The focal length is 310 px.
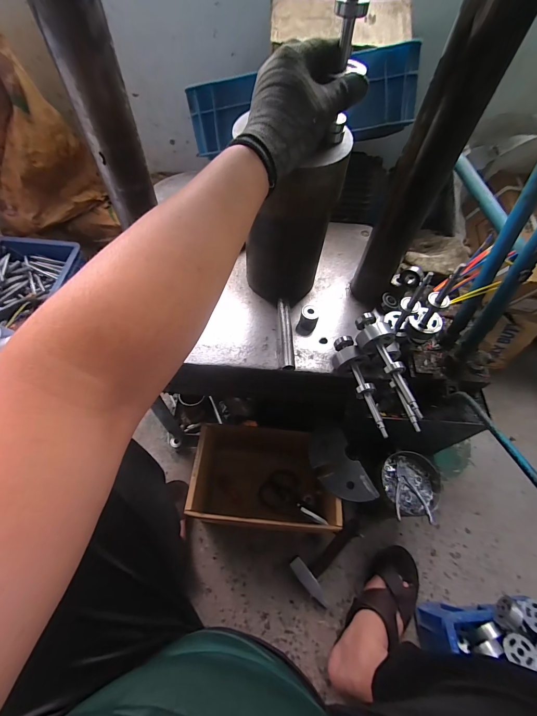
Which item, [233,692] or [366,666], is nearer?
[233,692]

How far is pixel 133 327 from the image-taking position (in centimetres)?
19.0

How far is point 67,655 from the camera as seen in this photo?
1.136ft

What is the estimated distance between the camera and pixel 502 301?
49.0cm

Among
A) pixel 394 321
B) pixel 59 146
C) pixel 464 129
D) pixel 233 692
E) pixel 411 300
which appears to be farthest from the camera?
pixel 59 146

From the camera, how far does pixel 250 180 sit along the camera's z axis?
10.72 inches

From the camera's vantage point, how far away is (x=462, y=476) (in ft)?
2.923

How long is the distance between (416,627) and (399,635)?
0.214ft

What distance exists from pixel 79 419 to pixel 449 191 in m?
1.120

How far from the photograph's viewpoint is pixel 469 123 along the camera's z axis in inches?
13.69

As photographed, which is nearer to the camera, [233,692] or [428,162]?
[233,692]

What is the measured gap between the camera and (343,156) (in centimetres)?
37.0

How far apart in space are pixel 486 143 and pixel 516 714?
1.214 m

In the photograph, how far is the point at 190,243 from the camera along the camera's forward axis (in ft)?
0.739

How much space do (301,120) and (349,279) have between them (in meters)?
0.355

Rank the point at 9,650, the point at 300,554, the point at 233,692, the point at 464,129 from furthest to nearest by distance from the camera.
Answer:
the point at 300,554
the point at 464,129
the point at 233,692
the point at 9,650

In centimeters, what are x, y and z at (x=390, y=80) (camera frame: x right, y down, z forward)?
(21.7, -49.6, 56.1)

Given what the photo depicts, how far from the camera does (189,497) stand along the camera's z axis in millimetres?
633

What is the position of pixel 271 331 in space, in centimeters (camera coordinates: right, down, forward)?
(0.6, -4.6, 54.5)

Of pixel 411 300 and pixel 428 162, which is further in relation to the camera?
pixel 411 300

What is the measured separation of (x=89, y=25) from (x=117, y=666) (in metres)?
0.671

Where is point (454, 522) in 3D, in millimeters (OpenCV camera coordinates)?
(491, 434, 830)

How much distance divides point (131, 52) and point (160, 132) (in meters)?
0.173
